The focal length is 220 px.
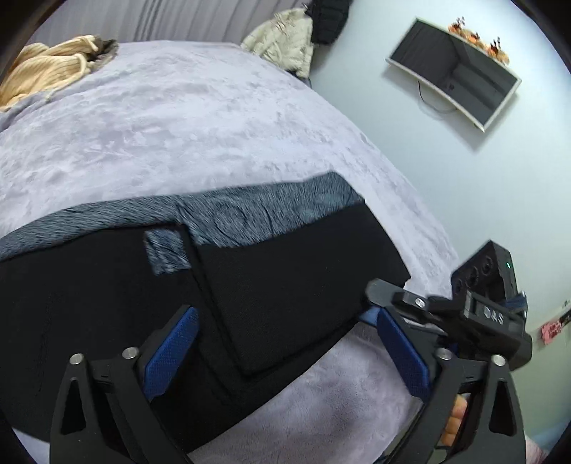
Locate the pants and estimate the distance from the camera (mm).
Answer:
(286, 278), 173 mm

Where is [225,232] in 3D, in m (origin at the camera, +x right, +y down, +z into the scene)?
(-0.050, -0.008, 0.176)

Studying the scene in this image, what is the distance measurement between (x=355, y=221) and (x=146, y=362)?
0.780ft

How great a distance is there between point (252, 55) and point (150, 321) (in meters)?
1.267

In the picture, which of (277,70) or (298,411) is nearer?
(298,411)

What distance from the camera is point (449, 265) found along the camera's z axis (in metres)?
0.352

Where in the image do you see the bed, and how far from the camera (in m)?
[200, 132], 0.277 m

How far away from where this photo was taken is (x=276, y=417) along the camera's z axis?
4.95 inches

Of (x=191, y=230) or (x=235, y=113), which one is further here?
(x=235, y=113)

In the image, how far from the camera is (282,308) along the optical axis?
15.8cm

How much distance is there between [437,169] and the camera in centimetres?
92.8

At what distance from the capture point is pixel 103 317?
0.350ft

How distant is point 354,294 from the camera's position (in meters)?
0.190

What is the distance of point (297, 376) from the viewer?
14.6 centimetres

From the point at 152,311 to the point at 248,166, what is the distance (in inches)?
8.33

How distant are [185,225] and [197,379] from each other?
0.120 metres

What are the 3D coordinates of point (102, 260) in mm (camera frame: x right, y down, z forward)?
(-141, 13, 125)

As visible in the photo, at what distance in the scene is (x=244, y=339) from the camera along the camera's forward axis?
137mm

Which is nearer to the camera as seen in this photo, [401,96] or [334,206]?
[334,206]
